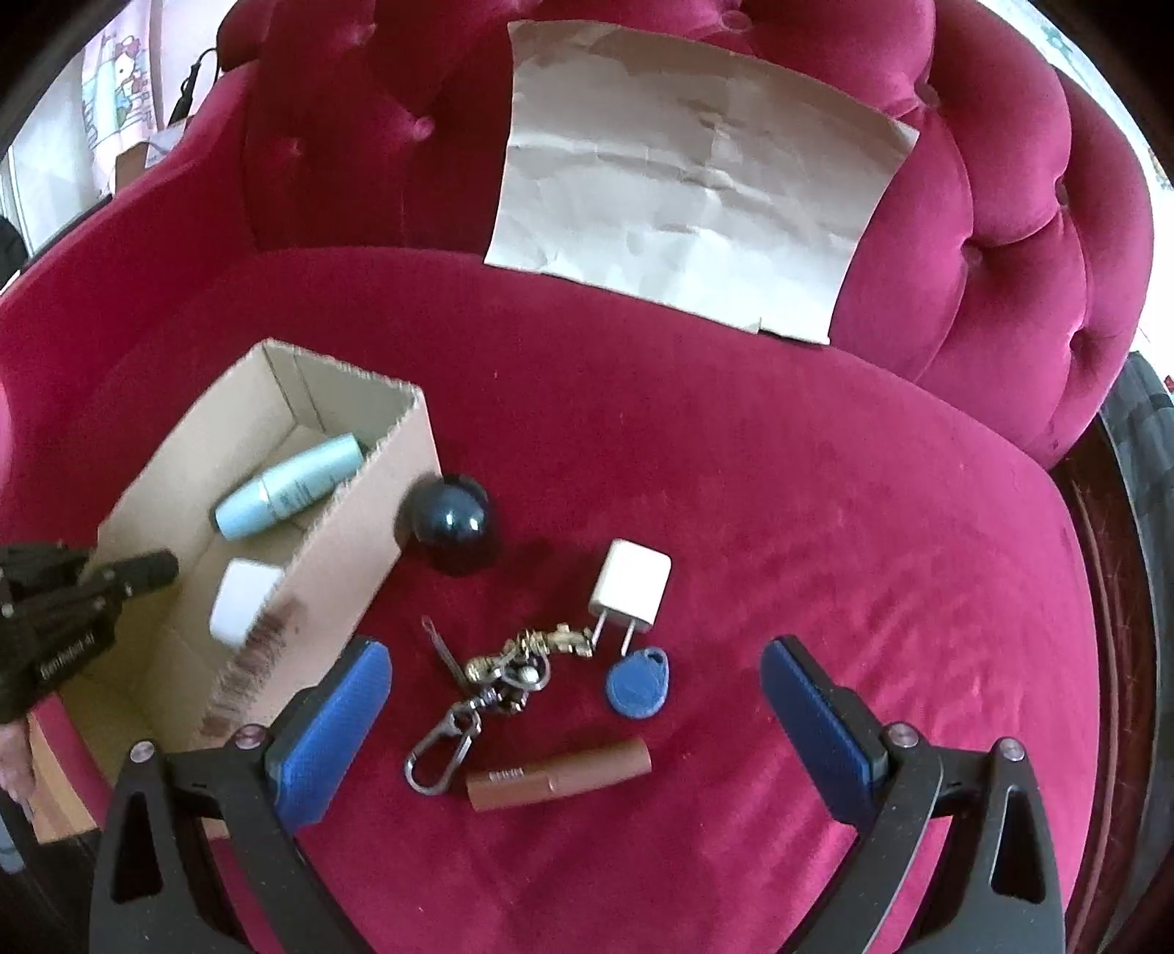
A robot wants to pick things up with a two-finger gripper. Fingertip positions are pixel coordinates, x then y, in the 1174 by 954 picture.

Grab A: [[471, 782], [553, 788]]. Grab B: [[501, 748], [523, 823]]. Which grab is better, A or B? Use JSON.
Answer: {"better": "B", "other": "finger_hits_object"}

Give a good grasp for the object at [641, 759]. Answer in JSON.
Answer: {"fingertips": [[548, 733], [572, 819]]}

